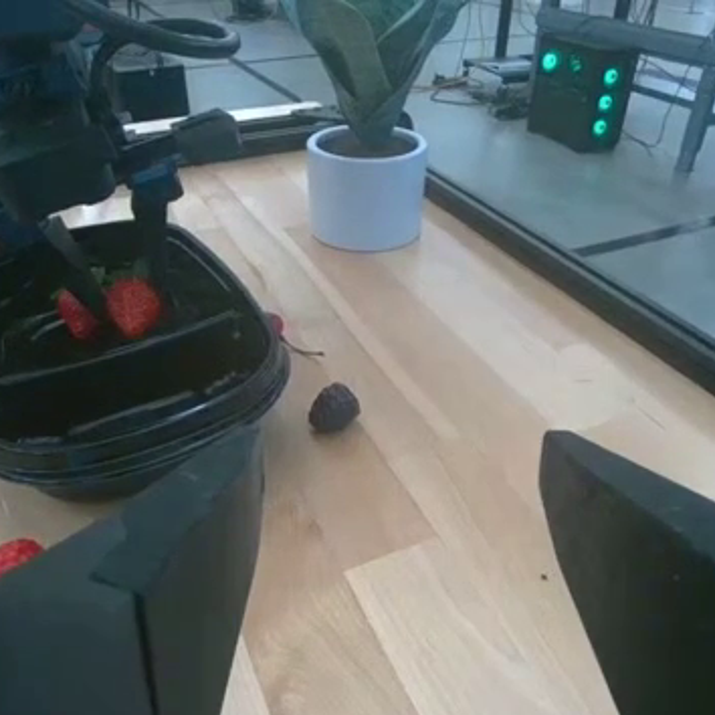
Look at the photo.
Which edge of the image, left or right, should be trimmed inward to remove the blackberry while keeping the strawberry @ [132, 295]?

right

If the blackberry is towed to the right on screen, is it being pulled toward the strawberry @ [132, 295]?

no

